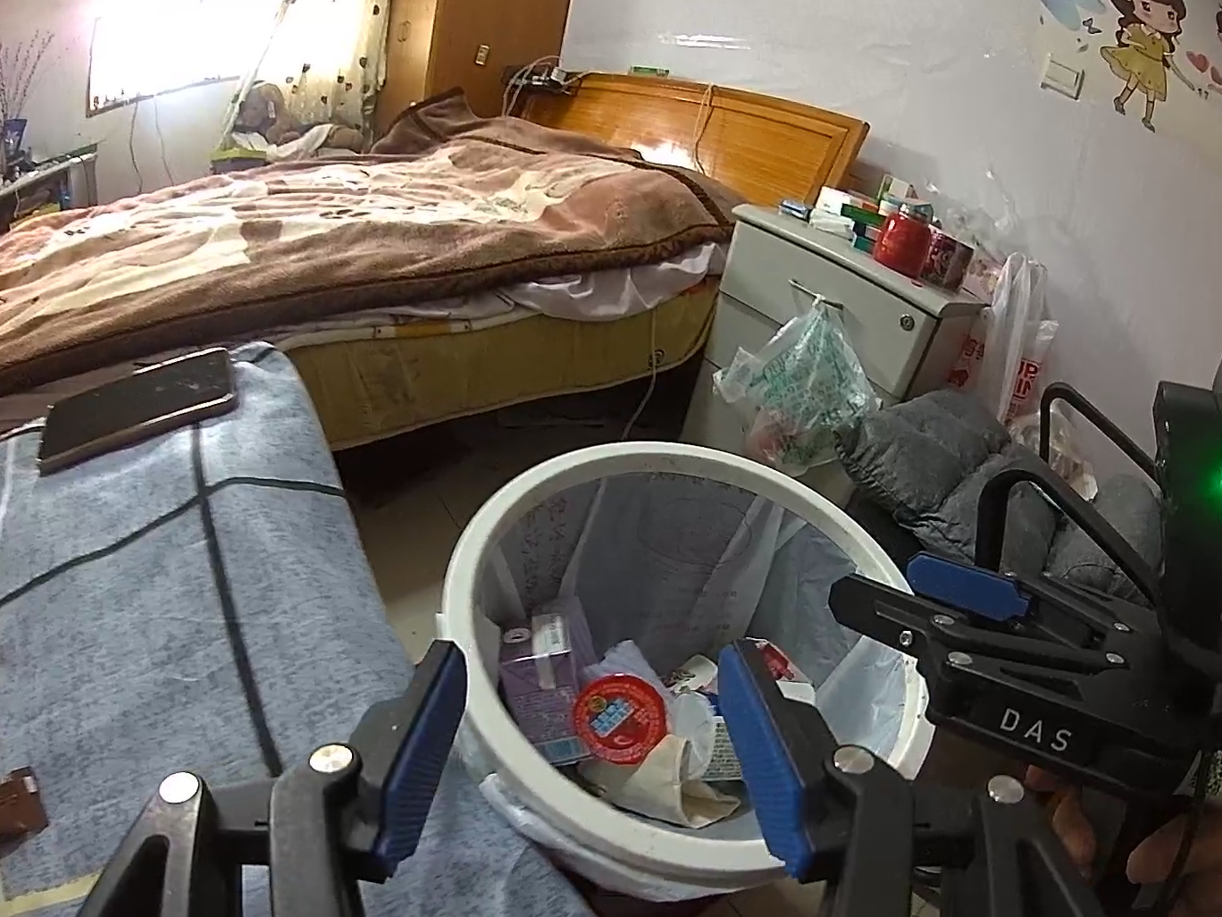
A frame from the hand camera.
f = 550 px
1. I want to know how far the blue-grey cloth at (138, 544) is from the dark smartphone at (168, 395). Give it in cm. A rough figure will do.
14 cm
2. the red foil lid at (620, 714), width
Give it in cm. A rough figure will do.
5 cm
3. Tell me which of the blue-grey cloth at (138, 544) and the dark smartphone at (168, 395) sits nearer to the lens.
the blue-grey cloth
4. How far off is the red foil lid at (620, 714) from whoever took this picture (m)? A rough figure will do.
0.26 m
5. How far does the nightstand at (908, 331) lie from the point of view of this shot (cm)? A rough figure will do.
66 cm
